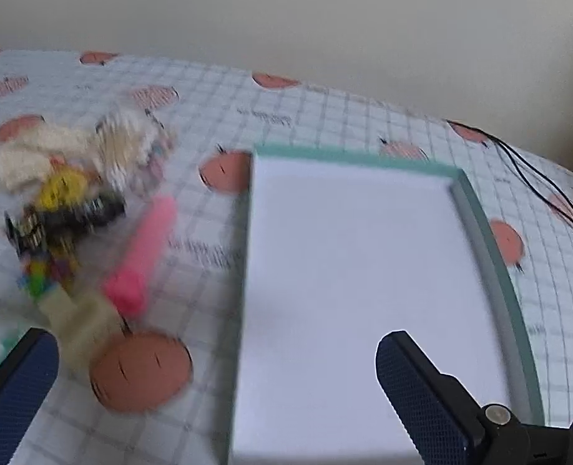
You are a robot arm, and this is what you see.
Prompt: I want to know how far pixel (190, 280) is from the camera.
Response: ~29.1cm

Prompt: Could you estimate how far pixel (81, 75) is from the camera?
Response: ~48.5cm

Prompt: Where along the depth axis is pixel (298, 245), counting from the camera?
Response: ~32.7cm

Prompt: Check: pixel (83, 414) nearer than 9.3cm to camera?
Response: no

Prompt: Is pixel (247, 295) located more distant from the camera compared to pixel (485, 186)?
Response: no

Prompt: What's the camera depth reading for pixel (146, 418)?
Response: ~21.6cm

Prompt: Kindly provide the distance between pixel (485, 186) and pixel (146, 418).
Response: ~43.7cm

